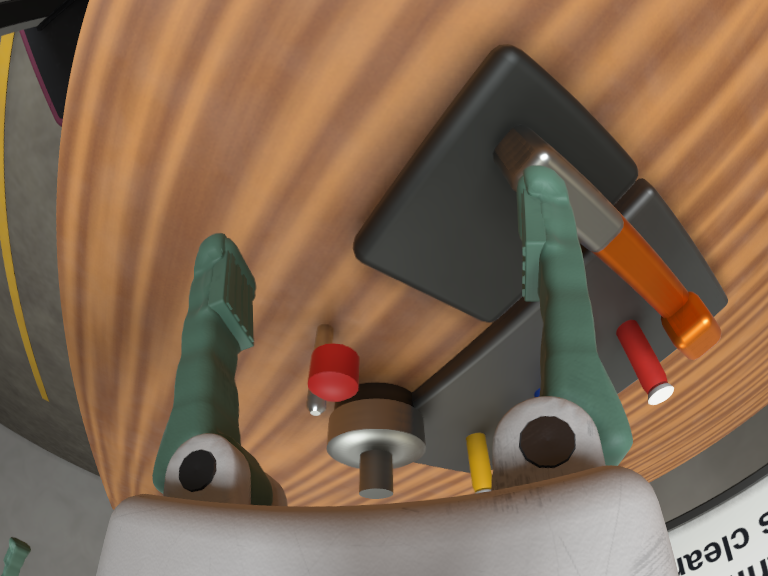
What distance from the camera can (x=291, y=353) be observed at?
376 millimetres

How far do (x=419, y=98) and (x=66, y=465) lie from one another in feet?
16.340

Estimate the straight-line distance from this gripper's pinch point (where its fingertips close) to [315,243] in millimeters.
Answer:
163

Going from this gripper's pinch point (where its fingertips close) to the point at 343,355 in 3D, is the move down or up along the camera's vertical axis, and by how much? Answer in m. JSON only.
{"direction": "down", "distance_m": 0.055}

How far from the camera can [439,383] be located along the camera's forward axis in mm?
386

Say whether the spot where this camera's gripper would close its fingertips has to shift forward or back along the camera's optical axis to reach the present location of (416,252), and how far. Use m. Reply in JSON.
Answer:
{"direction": "forward", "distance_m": 0.125}

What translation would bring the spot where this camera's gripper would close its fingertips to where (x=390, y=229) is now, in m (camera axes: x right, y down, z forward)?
(0.008, -0.017, 0.113)

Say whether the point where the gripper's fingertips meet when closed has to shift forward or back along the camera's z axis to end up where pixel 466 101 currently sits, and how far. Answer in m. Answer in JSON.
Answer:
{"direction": "forward", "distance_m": 0.061}

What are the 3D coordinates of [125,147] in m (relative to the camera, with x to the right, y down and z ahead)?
(-0.193, -0.105, 0.226)

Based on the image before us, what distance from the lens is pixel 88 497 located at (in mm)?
2856

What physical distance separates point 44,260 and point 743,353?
2196 mm

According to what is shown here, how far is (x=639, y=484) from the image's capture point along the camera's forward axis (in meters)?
0.035

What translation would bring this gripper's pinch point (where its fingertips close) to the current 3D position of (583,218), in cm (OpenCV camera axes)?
(11.0, -1.6, 4.9)

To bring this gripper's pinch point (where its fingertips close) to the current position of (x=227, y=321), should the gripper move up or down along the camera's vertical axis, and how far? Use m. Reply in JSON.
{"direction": "down", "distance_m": 0.031}

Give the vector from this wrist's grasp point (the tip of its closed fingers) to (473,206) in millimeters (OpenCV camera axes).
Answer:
(61, -31, 101)

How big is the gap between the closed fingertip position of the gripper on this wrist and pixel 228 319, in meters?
0.059

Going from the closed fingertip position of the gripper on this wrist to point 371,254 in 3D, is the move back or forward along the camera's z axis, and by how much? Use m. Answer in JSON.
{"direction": "forward", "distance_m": 0.126}

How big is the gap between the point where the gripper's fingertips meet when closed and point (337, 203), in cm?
14.1

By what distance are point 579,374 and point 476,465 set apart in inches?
16.54

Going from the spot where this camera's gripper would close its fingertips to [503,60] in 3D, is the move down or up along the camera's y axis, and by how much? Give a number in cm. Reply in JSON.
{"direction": "up", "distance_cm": 10.4}
